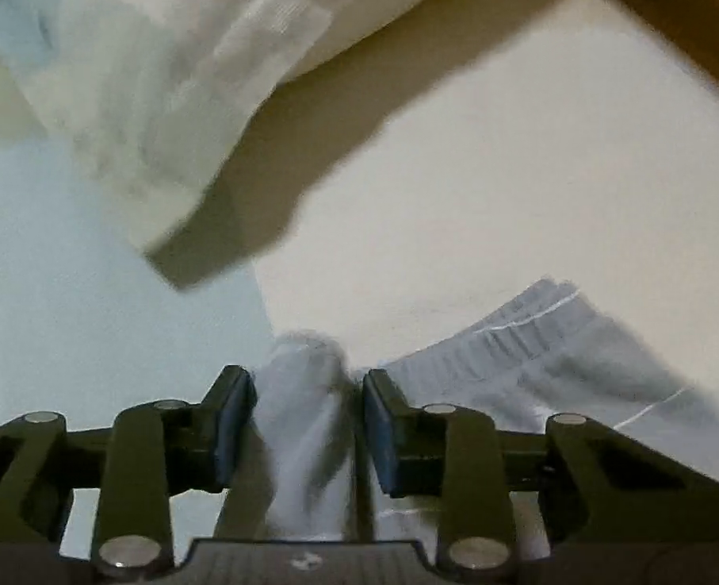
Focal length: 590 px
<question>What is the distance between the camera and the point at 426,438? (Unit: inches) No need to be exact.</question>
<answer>4</answer>
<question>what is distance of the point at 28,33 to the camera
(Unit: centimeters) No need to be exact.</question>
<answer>21</answer>
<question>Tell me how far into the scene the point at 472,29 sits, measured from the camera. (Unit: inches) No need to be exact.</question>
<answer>12</answer>
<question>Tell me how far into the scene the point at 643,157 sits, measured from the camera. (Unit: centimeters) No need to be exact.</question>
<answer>25</answer>
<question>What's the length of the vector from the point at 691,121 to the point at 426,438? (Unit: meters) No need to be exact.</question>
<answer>0.26</answer>
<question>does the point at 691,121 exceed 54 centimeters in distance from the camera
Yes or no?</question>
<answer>no</answer>
